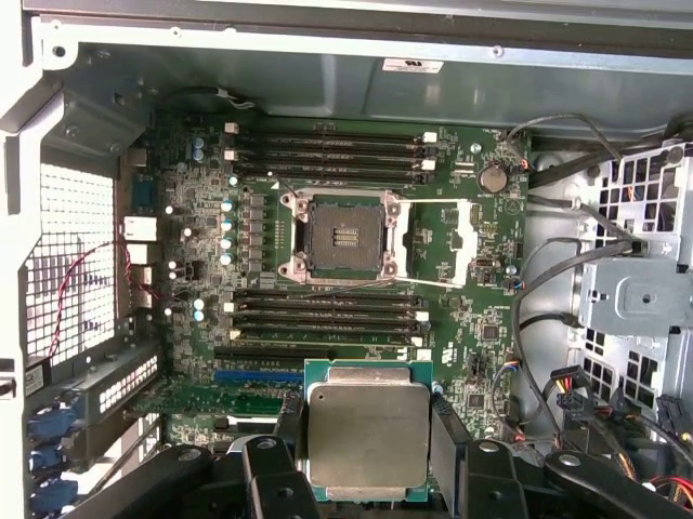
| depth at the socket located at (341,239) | 13.3in |
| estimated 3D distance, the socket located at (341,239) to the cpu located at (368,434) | 8.1in |
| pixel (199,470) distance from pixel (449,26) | 7.4in |
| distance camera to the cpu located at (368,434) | 5.8in |
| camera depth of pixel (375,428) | 5.8in |
